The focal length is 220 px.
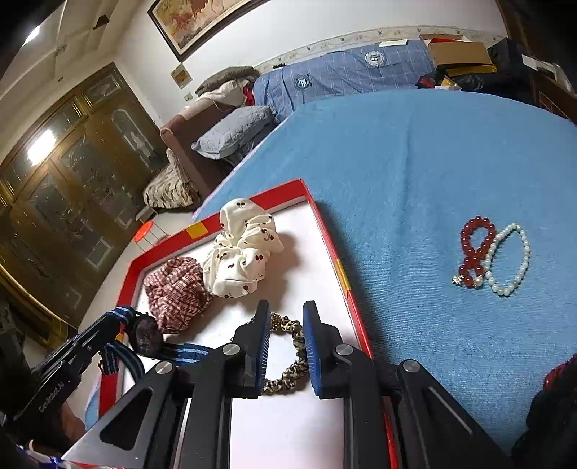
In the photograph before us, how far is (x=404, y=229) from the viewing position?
0.532 ft

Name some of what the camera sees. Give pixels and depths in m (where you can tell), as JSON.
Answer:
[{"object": "red bead bracelet", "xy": [475, 257]}, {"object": "leopard-print hair tie", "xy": [288, 371]}, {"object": "blue-covered bed", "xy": [432, 162], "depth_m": 0.193}, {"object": "pearl bracelet", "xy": [503, 291]}]

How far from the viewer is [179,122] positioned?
4.313 ft

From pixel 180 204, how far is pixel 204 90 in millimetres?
1165

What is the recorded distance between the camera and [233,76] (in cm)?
146.7

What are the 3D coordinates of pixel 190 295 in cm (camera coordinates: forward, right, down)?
(16.3, -7.4, 3.6)

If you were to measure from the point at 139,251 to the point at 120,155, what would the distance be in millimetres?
1620

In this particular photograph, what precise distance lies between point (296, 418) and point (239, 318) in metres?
0.087

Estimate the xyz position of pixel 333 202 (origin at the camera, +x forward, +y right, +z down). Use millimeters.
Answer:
(216, 49, -47)

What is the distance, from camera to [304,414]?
0.104 metres

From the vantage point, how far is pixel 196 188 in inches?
70.76

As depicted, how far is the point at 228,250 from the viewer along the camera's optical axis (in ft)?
0.529

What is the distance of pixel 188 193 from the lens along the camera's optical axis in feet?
5.974

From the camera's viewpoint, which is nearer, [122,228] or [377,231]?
[377,231]

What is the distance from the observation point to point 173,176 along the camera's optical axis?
7.515 feet

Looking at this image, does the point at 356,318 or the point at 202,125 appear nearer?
the point at 356,318

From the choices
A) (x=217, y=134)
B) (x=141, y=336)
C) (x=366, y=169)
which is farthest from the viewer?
(x=217, y=134)

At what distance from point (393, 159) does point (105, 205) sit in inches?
142.81
